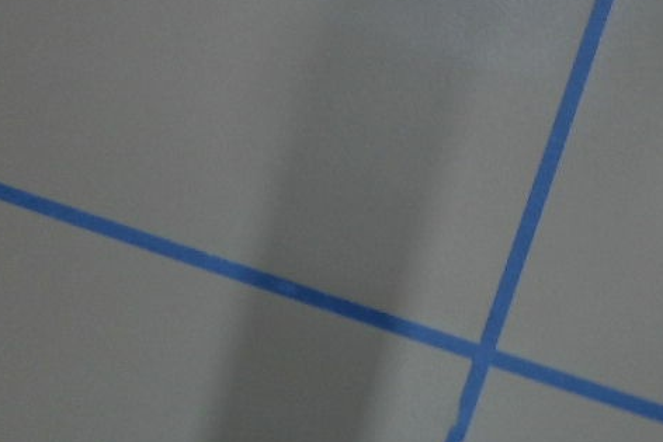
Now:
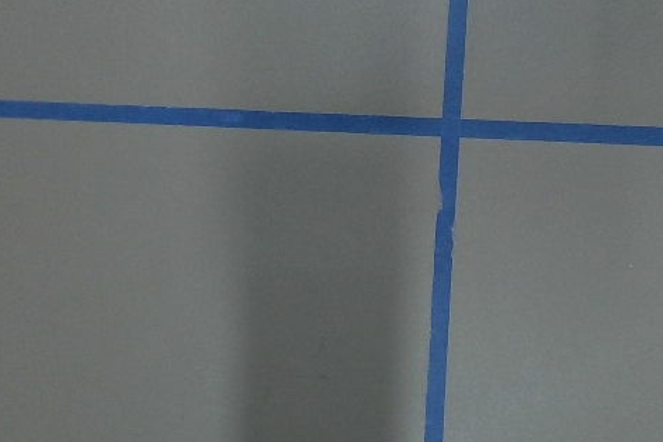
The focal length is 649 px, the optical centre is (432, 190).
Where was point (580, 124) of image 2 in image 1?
[602, 384]
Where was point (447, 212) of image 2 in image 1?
[460, 429]
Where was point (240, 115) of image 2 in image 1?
[295, 287]
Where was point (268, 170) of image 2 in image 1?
[307, 344]
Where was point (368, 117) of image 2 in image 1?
[412, 322]
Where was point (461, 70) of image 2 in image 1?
[508, 305]
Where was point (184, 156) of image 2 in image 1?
[232, 309]
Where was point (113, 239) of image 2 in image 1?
[144, 366]
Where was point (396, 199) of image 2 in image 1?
[417, 404]
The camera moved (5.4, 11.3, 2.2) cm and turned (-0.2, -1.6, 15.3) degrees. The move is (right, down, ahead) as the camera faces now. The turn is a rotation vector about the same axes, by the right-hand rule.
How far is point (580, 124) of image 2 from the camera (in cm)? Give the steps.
Same point in image 1: (602, 384)
Lens distortion: small
With the camera's turn undone = (602, 384) rotated by (0.2, 1.6, -15.3) degrees = (667, 329)
Shift in y = 329 − 124 = 205 px
Pixels from centre = 329 − 190 = 139 px
Depth = (focal length × move down − pixels from centre × move ahead) ÷ shift = (649 × 11.3 − 139 × 2.2) ÷ 205 = (7333.7 − 305.8) ÷ 205 = 7027.9 ÷ 205 = 34.3 cm
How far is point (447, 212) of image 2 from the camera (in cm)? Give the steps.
Same point in image 1: (460, 429)
Lens distortion: small
With the camera's turn undone = (460, 429) rotated by (0.2, 1.6, -15.3) degrees = (540, 409)
Shift in y = 409 − 212 = 197 px
Pixels from centre = 409 − 190 = 219 px
Depth = (focal length × move down − pixels from centre × move ahead) ÷ shift = (649 × 11.3 − 219 × 2.2) ÷ 197 = (7333.7 − 481.8) ÷ 197 = 6851.9 ÷ 197 = 34.8 cm
